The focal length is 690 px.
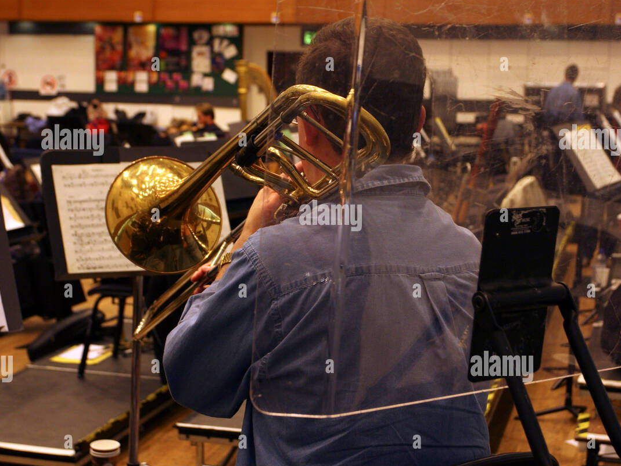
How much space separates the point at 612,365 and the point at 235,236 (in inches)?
32.7

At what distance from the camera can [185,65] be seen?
10.0 meters

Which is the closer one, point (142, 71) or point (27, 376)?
point (27, 376)

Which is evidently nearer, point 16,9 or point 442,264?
point 442,264

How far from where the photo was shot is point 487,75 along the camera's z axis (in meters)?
1.03

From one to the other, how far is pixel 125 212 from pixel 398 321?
1.05 m

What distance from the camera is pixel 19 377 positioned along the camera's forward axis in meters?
3.35

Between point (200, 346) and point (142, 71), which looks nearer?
point (200, 346)

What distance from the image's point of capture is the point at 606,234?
4.02ft

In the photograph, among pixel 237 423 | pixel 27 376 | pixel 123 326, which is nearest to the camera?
pixel 237 423

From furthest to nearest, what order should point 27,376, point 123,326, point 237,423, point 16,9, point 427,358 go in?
1. point 16,9
2. point 123,326
3. point 27,376
4. point 237,423
5. point 427,358

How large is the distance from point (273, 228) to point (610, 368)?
67cm

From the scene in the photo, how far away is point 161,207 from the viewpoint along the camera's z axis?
1.75 metres

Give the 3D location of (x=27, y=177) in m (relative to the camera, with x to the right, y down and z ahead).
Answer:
(-2.15, -0.42, 5.34)

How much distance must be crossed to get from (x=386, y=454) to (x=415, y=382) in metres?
0.16

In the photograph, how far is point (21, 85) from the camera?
11054mm

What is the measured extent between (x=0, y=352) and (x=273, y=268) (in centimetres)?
371

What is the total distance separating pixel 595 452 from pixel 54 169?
7.29 feet

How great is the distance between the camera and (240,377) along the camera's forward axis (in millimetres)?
1153

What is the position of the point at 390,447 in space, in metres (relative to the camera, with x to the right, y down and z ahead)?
(0.13, 0.35, 1.11)

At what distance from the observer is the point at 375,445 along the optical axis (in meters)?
1.11

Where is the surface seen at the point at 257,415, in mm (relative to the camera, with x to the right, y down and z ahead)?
(-91, 315, 1194)

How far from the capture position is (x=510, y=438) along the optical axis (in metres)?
3.12
